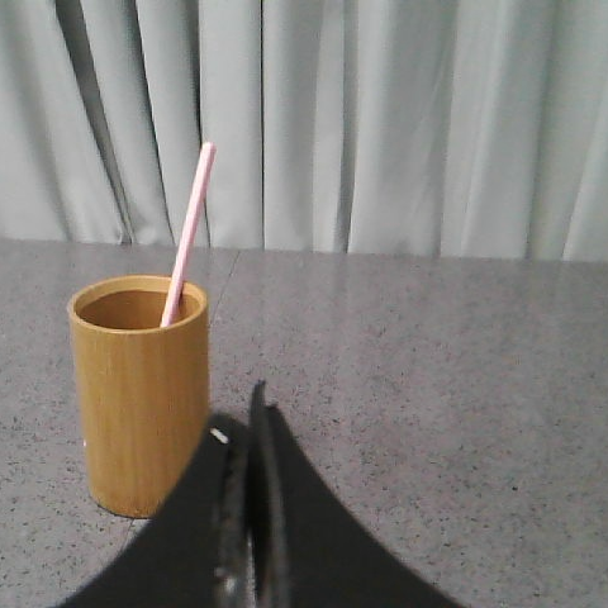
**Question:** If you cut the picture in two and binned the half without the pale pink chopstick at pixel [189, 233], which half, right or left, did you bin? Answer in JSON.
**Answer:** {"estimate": "right"}

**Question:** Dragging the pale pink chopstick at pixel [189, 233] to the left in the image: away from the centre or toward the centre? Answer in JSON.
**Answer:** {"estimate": "away from the centre"}

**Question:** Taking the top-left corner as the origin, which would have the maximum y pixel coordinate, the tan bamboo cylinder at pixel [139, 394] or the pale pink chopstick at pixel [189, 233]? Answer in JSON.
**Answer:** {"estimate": "the tan bamboo cylinder"}

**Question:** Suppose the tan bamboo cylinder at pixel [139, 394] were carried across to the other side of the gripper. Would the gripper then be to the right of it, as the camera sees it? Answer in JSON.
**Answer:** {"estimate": "no"}

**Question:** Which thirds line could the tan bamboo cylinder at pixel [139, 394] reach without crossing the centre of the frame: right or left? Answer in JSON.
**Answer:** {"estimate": "left"}

